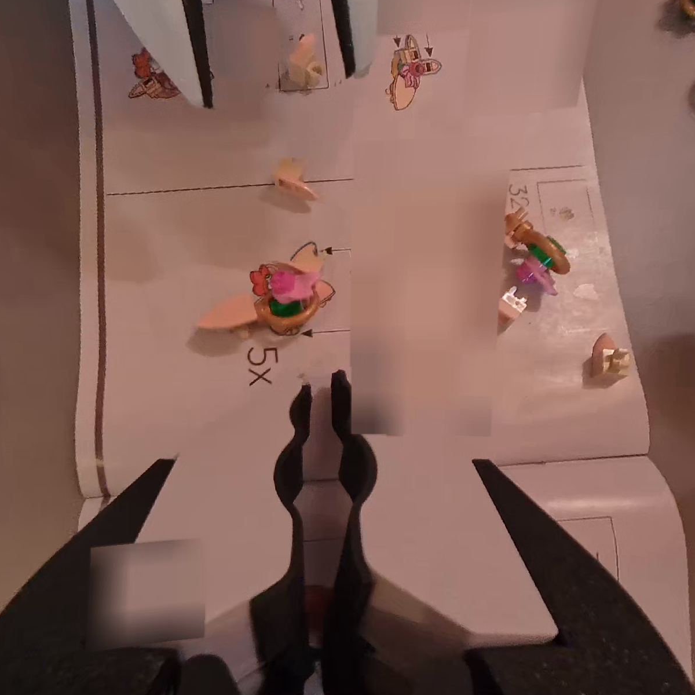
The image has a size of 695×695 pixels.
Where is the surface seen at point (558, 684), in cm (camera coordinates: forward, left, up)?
(5.3, -2.6, -4.2)

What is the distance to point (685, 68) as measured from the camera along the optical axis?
194 millimetres

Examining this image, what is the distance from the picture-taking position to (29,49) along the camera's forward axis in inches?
7.07

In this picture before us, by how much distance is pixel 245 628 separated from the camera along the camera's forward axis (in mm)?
60

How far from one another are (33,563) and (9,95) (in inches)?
6.25

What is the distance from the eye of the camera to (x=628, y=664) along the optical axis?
56mm

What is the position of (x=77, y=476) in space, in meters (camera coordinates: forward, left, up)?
(0.136, 0.084, -0.041)

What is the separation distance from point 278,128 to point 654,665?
0.585 ft

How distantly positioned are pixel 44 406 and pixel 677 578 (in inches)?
7.93

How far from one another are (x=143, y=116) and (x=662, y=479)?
0.689ft

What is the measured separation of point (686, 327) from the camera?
0.538 feet

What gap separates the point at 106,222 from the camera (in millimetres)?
162

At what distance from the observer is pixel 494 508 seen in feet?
0.265

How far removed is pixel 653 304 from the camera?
16.6cm

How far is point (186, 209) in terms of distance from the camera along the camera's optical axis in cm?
16.5

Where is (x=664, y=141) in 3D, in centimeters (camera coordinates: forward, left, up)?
(18.5, -11.1, 7.0)
